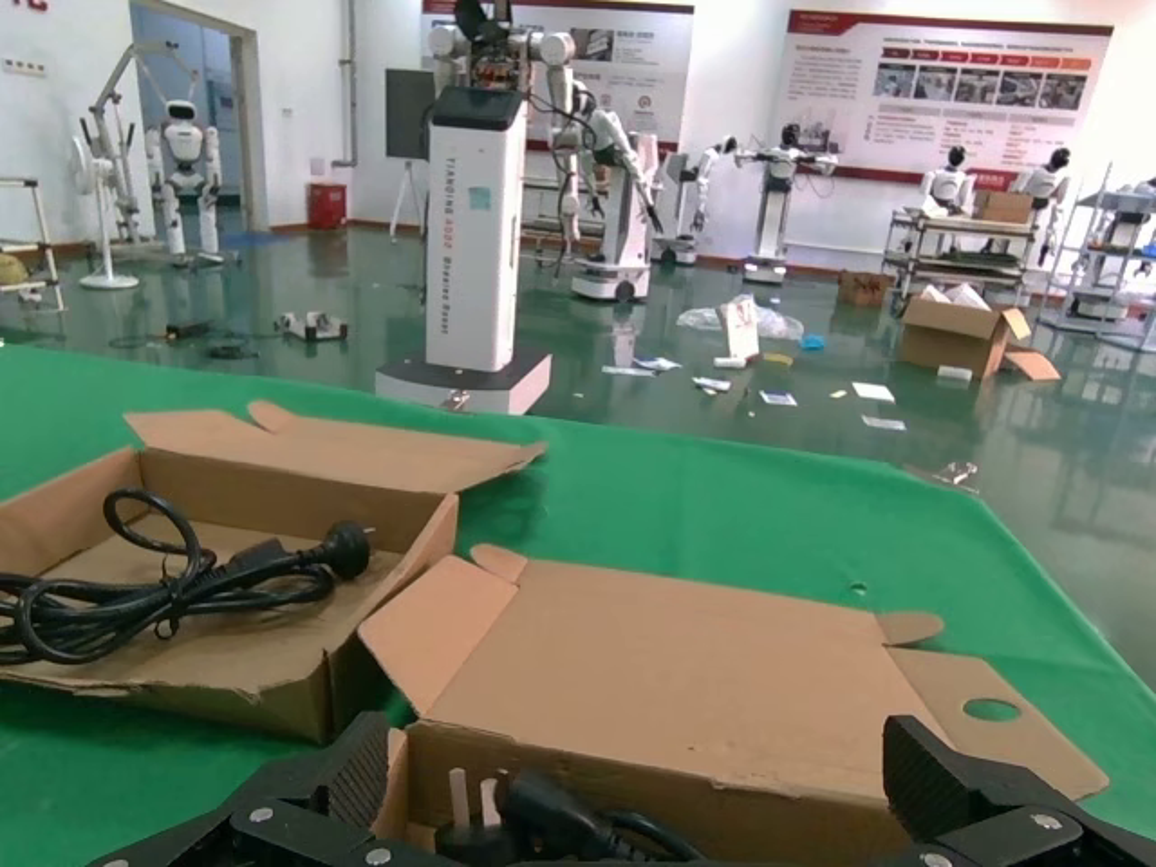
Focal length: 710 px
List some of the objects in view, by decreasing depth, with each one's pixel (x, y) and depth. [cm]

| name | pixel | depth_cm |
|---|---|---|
| white humanoid robot | [680, 248] | 678.0 |
| red box | [326, 201] | 674.4 |
| wall poster | [634, 56] | 642.3 |
| white humanoid robot | [783, 161] | 630.8 |
| brown cardboard box | [857, 288] | 622.2 |
| wall poster | [891, 96] | 606.1 |
| white humanoid robot | [947, 190] | 584.0 |
| brown cardboard box | [997, 206] | 569.6 |
| white humanoid robot | [1048, 185] | 551.8 |
| white humanoid robot | [620, 271] | 527.7 |
| white humanoid robot | [194, 149] | 501.5 |
| clear plastic bag | [770, 324] | 490.6 |
| white standing fan | [89, 174] | 456.2 |
| brown cardboard box | [936, 335] | 445.4 |
| metal cart | [51, 280] | 372.6 |
| white mobile robot | [477, 134] | 234.4 |
| black power cable | [60, 622] | 35.2 |
| brown cardboard box | [748, 725] | 32.9 |
| brown cardboard box | [302, 671] | 31.7 |

